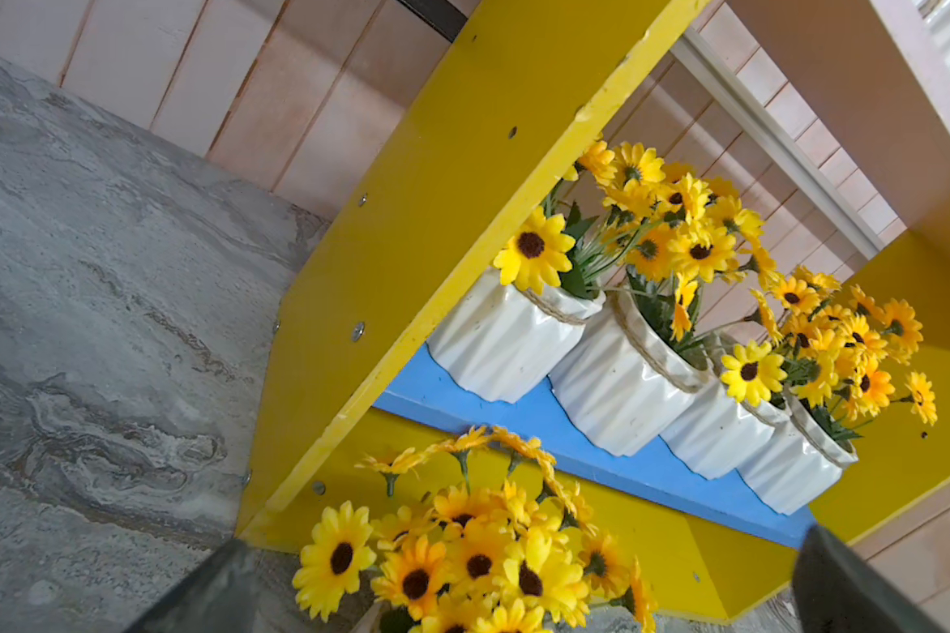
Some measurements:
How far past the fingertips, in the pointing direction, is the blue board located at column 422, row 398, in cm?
About 15.5 cm.

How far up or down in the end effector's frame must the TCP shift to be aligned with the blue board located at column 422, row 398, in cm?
Down 10.5 cm.

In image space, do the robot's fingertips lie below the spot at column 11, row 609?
No.

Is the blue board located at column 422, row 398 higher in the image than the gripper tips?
Yes.

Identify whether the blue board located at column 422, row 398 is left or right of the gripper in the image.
Left.

